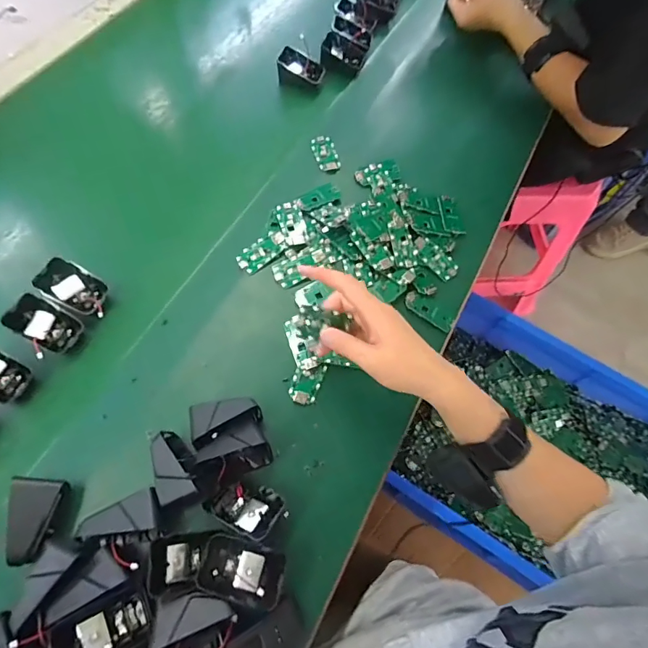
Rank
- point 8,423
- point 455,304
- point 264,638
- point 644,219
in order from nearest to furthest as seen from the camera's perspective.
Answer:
point 264,638 → point 8,423 → point 455,304 → point 644,219

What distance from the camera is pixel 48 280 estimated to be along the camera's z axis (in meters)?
0.47

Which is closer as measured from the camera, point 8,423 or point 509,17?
point 8,423

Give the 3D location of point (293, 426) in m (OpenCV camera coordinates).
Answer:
(-0.031, 0.106, 0.450)

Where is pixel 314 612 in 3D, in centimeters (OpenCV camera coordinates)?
(-0.8, 25.5, 38.4)

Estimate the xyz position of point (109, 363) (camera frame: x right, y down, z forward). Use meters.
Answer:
(-0.234, 0.043, 0.475)

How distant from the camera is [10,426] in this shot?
1.433 feet

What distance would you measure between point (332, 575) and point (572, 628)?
206 mm

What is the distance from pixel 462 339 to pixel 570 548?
0.55 metres

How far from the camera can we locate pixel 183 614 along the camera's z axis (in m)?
0.34

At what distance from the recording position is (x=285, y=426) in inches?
17.68

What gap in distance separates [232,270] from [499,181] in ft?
1.39

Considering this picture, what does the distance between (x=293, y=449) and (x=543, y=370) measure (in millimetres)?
615

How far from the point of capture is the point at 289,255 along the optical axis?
0.53m

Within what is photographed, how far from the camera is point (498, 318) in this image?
84.5 centimetres

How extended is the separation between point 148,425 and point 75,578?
0.16 metres

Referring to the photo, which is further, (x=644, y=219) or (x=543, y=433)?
(x=644, y=219)

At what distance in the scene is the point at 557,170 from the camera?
3.105 feet

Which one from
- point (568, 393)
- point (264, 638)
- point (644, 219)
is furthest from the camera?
point (644, 219)

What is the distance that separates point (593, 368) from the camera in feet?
2.56

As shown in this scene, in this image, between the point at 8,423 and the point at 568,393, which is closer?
the point at 8,423

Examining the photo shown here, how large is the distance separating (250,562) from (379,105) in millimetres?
686

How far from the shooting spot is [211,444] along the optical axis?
15.57 inches
